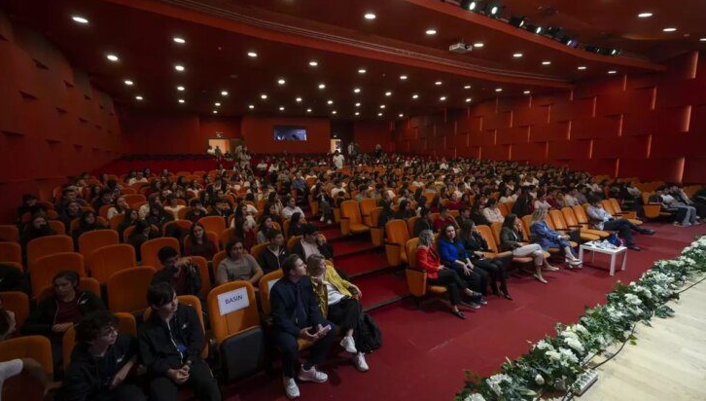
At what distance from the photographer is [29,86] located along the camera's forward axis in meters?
5.88

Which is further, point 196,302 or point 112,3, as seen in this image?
point 112,3

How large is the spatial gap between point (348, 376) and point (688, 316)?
396 centimetres

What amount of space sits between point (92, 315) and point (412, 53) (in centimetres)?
959

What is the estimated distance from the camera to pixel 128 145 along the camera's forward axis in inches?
654

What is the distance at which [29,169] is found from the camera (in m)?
5.86

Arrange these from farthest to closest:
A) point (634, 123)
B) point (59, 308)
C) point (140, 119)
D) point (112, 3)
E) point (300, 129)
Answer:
1. point (300, 129)
2. point (140, 119)
3. point (634, 123)
4. point (112, 3)
5. point (59, 308)

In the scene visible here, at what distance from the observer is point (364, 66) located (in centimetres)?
932

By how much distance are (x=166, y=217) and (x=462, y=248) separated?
15.3 ft

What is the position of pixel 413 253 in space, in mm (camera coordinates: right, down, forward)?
(793, 691, 4277)

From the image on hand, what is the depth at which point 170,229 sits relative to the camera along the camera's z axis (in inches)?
179

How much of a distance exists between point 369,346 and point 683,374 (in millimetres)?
2723

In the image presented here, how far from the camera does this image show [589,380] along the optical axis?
2675 mm

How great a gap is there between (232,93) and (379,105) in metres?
7.75

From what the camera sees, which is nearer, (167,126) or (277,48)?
(277,48)

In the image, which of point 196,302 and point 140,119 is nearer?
point 196,302

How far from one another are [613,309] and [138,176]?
36.3 feet

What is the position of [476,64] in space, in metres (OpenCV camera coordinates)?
(4.18, -4.61, 11.17)

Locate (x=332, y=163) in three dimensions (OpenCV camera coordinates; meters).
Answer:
(-0.94, -1.69, 14.81)

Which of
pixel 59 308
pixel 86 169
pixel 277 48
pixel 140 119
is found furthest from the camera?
pixel 140 119

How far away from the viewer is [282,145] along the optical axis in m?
20.7

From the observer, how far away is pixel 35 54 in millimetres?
6185

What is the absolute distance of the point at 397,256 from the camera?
484cm
